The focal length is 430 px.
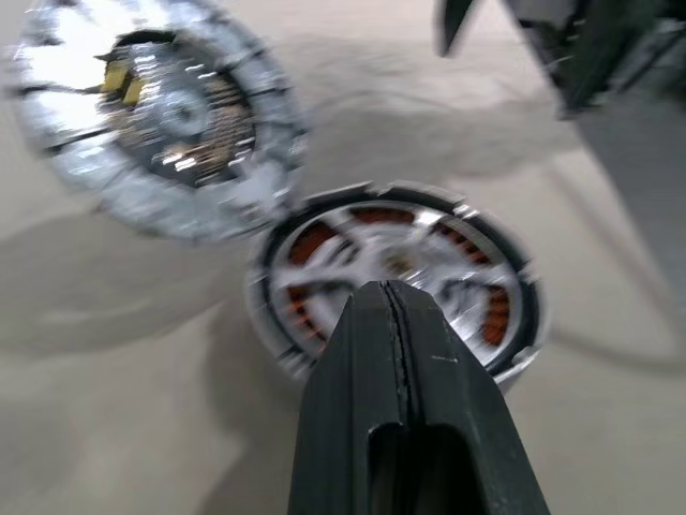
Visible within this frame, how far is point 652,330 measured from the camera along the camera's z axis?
15.0 cm

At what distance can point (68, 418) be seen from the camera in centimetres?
11.6

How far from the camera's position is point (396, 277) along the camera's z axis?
128 millimetres

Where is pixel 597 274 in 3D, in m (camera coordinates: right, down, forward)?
(0.102, 0.006, 0.168)

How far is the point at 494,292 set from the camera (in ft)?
0.41

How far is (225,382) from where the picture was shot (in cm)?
12.4

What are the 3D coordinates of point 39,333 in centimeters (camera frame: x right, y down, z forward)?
(-9.9, 2.4, 13.5)

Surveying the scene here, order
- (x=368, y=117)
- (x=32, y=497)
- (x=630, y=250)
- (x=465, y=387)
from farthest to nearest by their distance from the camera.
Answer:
(x=368, y=117)
(x=630, y=250)
(x=32, y=497)
(x=465, y=387)

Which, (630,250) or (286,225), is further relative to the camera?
(630,250)

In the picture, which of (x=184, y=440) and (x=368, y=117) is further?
(x=368, y=117)

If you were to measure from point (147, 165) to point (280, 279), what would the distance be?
4.9cm

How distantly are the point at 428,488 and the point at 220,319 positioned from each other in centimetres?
9.5

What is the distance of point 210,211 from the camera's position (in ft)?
0.41

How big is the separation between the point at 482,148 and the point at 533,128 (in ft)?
0.15

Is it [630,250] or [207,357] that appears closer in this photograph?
[207,357]

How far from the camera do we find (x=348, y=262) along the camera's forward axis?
0.426 feet

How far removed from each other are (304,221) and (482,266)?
0.06m

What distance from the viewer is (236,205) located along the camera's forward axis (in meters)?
0.13

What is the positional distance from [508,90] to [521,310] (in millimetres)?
215

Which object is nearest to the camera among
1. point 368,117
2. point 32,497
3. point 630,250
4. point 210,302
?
point 32,497

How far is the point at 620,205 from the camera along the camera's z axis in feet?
0.67

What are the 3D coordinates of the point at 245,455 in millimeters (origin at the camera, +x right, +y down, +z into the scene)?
(-26, 53, 112)

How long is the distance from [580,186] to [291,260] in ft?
0.54
